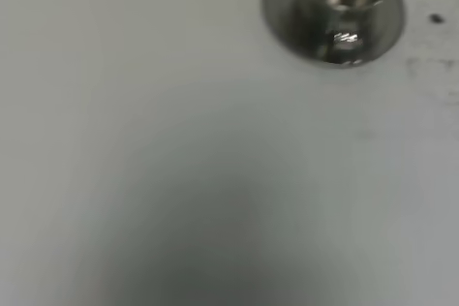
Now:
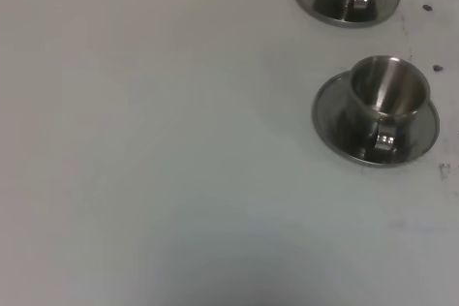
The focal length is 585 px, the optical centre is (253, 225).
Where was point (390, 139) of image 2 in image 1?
[353, 37]
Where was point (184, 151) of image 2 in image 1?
[114, 63]
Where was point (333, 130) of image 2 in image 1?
[287, 24]
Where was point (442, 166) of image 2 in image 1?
[410, 61]
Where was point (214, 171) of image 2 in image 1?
[152, 87]
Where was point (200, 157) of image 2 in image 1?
[134, 69]
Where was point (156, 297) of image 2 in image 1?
[99, 245]
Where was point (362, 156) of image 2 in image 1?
[322, 55]
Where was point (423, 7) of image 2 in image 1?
out of view
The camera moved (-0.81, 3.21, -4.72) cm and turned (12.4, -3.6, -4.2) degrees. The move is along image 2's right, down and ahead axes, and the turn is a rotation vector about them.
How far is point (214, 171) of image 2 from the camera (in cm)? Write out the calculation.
Same point in image 1: (152, 87)
Lens distortion: small
Corrected for the turn = (152, 87) rotated by (-12.4, 3.6, 4.2) degrees = (197, 211)
Shift in y = 211 - 171 = 40 px
Pixels from centre = 211 - 225 = -14 px
Depth = (focal length · move down - pixels from centre · move ahead) / shift = (585 · 3.21 - (-14) · (-4.72)) / 40 = (1877.85 - 66.08) / 40 = 1811.77 / 40 = 45.3 cm
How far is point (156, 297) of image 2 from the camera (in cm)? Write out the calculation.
Same point in image 1: (99, 245)
Lens distortion: small
Corrected for the turn = (99, 245) rotated by (-12.4, 3.6, 4.2) degrees = (128, 363)
Shift in y = 363 - 297 = 66 px
Pixels from centre = 363 - 225 = 138 px
Depth = (focal length · move down - pixels from centre · move ahead) / shift = (585 · 3.21 - 138 · (-4.72)) / 66 = (1877.85 - (-651.36)) / 66 = 2529.21 / 66 = 38.3 cm
